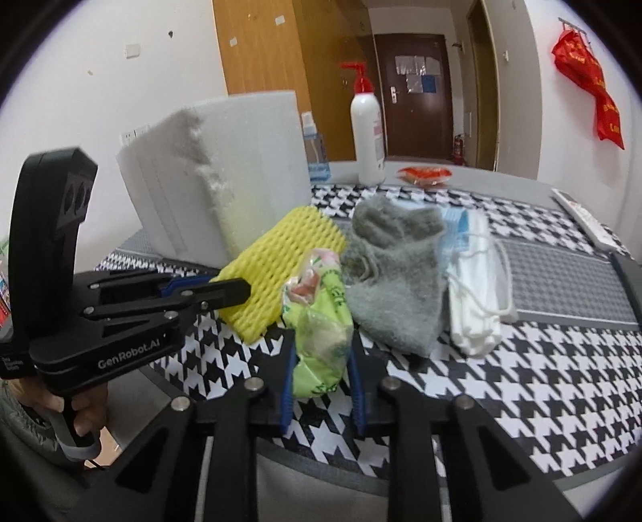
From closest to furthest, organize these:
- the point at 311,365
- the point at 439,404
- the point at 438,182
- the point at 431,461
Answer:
1. the point at 431,461
2. the point at 439,404
3. the point at 311,365
4. the point at 438,182

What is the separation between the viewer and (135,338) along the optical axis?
0.081 m

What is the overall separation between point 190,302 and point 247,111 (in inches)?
6.90

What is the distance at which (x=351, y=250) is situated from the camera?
0.195 metres

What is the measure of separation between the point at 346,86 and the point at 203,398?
2237mm

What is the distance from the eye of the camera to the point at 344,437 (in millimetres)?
104

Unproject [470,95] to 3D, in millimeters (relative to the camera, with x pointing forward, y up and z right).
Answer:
(1924, 2101, 1770)

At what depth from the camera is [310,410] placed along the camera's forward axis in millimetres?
119

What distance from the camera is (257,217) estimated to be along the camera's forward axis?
23.1cm

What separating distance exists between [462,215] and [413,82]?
3811 mm

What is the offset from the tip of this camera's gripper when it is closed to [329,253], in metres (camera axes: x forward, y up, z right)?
(0.009, 0.047, 0.003)

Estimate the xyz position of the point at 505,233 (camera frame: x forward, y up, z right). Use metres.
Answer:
(0.220, 0.045, 0.210)

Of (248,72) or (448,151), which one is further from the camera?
(448,151)

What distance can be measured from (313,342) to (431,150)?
155.28 inches

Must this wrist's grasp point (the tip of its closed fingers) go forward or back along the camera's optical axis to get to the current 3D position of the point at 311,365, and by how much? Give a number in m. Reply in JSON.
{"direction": "back", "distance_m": 0.031}

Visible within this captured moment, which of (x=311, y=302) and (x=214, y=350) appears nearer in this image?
(x=311, y=302)

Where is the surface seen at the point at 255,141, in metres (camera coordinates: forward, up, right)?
(0.204, 0.125, -0.062)

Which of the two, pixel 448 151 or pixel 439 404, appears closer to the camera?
pixel 439 404

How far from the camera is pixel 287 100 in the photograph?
0.754 feet

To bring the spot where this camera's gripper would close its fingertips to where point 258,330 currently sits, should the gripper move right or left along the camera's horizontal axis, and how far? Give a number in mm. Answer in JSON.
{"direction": "left", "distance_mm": 44}

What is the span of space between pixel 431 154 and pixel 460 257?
3.853m

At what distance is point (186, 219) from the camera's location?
209 mm

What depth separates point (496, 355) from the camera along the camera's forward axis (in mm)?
121

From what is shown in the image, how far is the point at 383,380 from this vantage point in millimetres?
76

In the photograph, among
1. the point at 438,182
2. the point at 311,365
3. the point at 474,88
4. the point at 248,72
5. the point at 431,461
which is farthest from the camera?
the point at 474,88

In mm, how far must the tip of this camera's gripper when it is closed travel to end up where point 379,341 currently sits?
42

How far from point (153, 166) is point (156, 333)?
0.598ft
